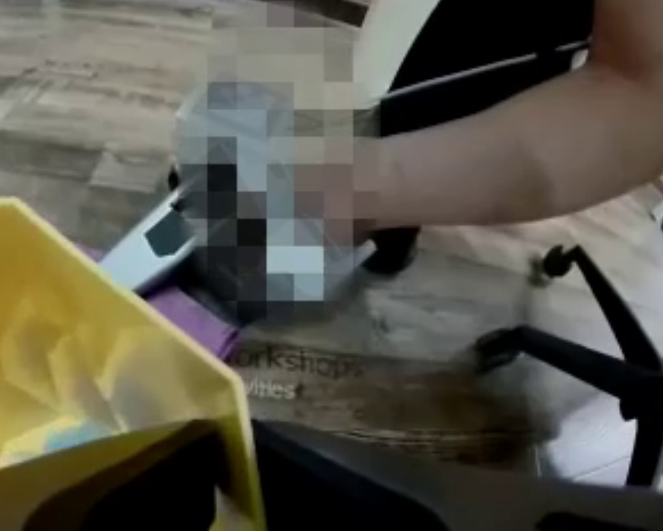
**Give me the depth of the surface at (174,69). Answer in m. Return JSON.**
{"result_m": 0.651}

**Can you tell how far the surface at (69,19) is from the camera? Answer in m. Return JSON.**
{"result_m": 0.637}

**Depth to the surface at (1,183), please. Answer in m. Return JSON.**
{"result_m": 0.335}

